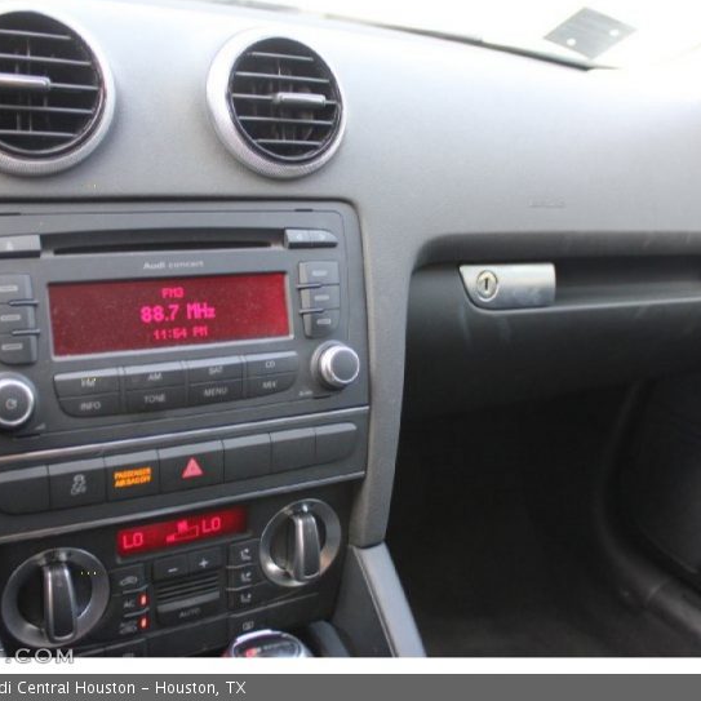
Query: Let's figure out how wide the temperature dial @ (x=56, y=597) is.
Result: 5.8 cm.
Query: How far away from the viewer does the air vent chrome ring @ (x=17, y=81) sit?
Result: 49.0 cm.
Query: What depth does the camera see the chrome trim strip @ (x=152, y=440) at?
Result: 53.3 cm.
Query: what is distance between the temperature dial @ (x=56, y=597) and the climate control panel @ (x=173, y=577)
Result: 6.9 cm.
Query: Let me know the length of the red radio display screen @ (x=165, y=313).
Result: 12.1 cm.
